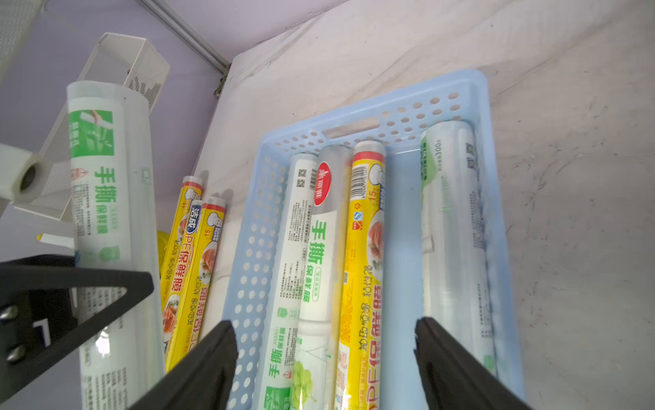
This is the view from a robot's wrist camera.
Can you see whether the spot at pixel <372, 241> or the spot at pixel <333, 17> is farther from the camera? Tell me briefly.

It's the spot at pixel <333, 17>.

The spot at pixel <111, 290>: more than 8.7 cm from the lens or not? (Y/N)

Y

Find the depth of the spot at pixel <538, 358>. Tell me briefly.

About 17.5 cm.

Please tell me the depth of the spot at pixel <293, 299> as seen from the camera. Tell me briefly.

Maybe 26.4 cm.

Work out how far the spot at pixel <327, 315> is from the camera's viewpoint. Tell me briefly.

That's 23.5 cm.

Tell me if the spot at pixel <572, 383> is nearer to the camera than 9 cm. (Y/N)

N

